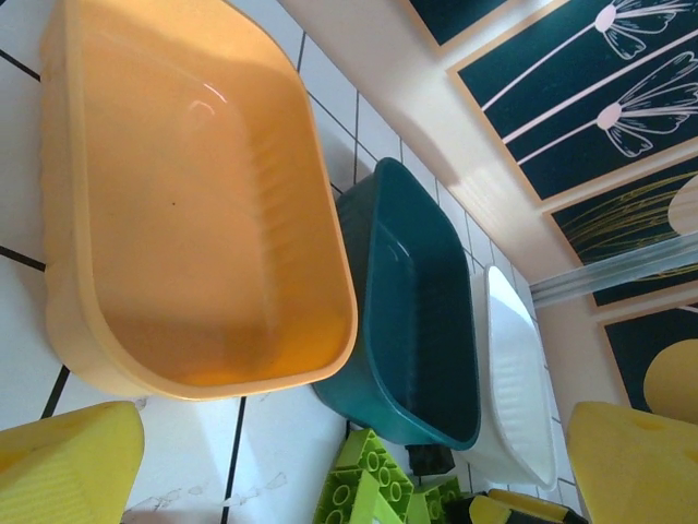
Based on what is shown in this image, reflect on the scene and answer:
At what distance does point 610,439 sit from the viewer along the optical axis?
0.080 meters

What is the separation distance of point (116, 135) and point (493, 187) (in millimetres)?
602

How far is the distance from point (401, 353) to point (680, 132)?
0.550 m

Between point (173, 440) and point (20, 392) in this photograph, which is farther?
point (173, 440)

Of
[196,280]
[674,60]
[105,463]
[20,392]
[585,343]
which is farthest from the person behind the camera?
[585,343]

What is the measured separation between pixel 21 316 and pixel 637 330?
0.954 meters

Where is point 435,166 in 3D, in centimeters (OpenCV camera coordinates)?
(14.0, -15.4, 67.9)

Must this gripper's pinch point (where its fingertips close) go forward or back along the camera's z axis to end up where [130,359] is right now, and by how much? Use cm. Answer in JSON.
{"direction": "forward", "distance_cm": 5.7}

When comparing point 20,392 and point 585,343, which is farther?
point 585,343

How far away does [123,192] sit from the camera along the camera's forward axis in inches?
9.52

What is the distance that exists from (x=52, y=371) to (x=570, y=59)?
61.4 cm

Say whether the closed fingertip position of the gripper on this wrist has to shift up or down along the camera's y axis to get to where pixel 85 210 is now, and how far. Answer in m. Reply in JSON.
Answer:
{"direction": "up", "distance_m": 0.054}

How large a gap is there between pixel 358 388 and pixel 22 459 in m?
0.223

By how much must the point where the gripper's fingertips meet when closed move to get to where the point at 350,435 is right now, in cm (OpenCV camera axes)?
(0.1, 9.1, 22.2)

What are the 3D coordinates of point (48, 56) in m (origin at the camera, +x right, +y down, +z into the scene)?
(-0.143, -0.100, 0.205)

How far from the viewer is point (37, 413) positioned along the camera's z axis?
0.587ft

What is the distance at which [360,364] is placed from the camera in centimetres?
26.9

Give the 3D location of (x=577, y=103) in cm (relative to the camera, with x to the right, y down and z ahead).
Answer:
(31.5, -22.0, 58.4)

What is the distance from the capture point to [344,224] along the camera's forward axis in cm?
36.7

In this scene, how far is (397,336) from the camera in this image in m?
0.421

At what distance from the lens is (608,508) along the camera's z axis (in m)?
0.081

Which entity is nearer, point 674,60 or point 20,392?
point 20,392

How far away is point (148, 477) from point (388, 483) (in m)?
0.171

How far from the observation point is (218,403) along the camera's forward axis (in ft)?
0.811

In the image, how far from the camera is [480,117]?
0.605m

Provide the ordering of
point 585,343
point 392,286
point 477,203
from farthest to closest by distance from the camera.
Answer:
point 585,343 → point 477,203 → point 392,286

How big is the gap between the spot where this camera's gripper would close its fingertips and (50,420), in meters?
0.059
